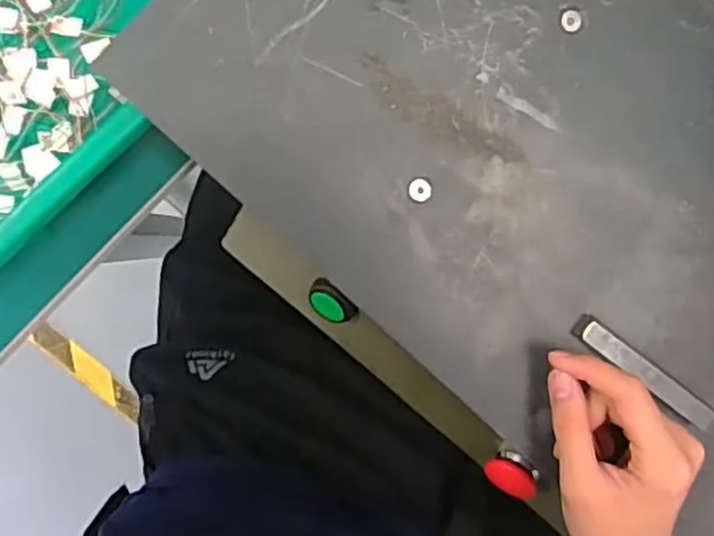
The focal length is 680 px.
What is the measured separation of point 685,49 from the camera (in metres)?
0.38

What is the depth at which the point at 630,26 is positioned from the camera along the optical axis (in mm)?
378

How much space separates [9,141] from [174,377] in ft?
0.69

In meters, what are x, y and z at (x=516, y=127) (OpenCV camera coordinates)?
(0.092, -0.081, 0.382)

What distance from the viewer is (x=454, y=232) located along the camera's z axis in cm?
38.9

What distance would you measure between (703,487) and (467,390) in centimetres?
16.9

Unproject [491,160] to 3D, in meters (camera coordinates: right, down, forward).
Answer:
(0.077, -0.061, 0.381)

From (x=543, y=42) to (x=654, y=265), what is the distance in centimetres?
14.7

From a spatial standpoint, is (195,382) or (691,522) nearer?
(691,522)

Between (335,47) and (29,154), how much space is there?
0.22 m

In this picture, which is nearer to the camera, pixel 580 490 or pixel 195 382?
pixel 580 490

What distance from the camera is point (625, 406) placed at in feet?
1.07

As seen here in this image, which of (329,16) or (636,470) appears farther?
(329,16)

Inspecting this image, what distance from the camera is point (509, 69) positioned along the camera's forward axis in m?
0.38

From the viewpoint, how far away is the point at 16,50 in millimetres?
466

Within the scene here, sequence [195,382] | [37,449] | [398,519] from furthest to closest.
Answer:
[37,449]
[195,382]
[398,519]

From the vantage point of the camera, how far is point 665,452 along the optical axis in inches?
12.46

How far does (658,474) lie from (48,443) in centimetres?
136.0

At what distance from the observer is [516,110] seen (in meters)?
0.38

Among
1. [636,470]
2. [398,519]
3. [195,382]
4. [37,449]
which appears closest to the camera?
[636,470]

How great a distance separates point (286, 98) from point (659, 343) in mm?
260

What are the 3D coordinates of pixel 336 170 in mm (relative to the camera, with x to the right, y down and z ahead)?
(-10, -54, 388)

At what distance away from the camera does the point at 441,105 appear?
0.38 meters
